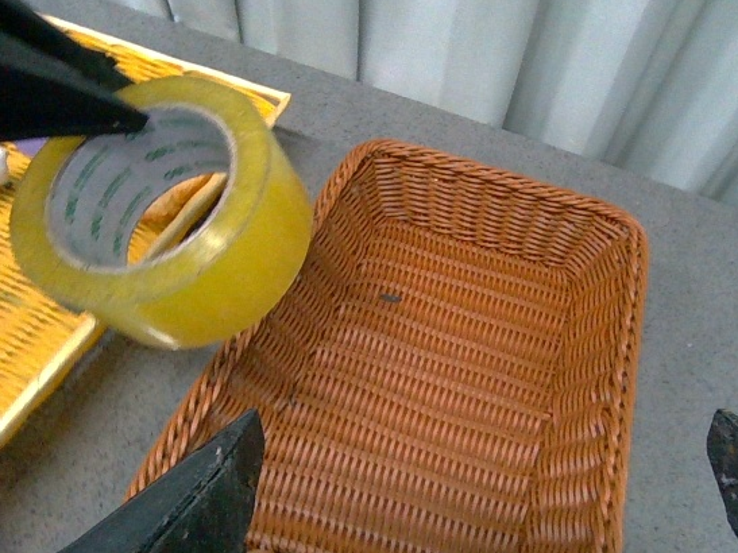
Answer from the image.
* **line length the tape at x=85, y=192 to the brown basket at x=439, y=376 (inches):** 9.2
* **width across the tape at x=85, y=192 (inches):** 4.0
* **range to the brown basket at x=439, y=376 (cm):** 37.6
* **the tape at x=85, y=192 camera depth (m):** 0.232
